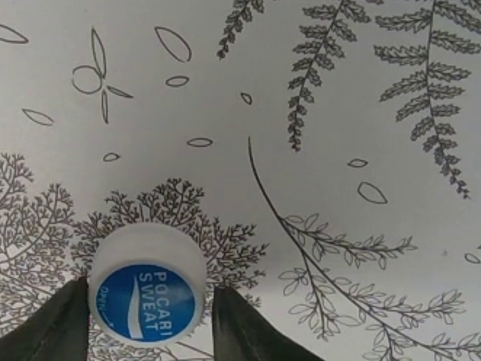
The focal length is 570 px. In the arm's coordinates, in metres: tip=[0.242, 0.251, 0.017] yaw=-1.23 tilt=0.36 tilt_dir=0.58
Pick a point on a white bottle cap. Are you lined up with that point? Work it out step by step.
White bottle cap: at (148, 267)
Where the gripper would land: (150, 295)
Error right in the image ≈ 0.000 m
Error up in the image ≈ 0.013 m
Image right, in the arm's axes = (cos(yaw), sin(yaw)) = (cos(-1.23), sin(-1.23)) = (0.334, -0.942)
Image up, in the arm's axes = (-sin(yaw), cos(yaw)) = (0.942, 0.334)
Move = error right × image right + error up × image up = 0.000 × (0.334, -0.942) + 0.013 × (0.942, 0.334) = (0.012, 0.004) m
New position = tip + move = (0.242, 0.251) + (0.012, 0.004) = (0.254, 0.255) m
Length of the move = √(0.012² + 0.004²) = 0.013 m
Lined up (within 0.02 m)? 0.013 < 0.02, so yes
